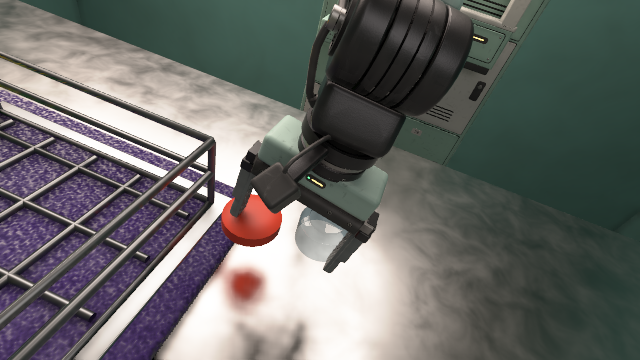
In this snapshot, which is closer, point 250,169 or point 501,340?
point 250,169

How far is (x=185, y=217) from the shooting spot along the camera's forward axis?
429mm

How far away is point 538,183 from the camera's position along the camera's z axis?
2074 millimetres

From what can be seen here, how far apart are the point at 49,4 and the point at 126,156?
2593mm

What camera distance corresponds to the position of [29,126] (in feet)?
1.609

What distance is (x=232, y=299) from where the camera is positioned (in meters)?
0.385

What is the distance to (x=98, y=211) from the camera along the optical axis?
0.407m

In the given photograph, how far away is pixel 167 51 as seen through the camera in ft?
7.834

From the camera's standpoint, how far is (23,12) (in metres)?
0.780

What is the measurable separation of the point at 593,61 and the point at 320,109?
2015 millimetres

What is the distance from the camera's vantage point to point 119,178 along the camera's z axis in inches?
18.04

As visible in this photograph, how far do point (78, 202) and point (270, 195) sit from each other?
1.133ft

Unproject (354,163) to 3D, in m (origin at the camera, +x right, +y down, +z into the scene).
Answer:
(0.026, -0.012, 0.248)

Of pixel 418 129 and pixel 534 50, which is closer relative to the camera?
pixel 418 129

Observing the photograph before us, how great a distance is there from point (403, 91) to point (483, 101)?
90.3 cm

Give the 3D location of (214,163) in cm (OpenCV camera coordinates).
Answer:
(-13.2, -2.1, 41.2)

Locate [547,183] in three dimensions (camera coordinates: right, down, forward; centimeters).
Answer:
(142.4, 2.2, 205.5)

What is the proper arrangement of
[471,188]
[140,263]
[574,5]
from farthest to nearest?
[574,5]
[471,188]
[140,263]

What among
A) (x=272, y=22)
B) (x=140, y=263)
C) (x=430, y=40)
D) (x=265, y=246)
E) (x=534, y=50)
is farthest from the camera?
(x=272, y=22)

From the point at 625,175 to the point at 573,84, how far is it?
26.11 inches

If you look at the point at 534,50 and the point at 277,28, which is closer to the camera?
the point at 534,50

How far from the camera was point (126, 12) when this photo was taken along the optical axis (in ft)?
7.575

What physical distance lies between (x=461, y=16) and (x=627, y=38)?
1983mm
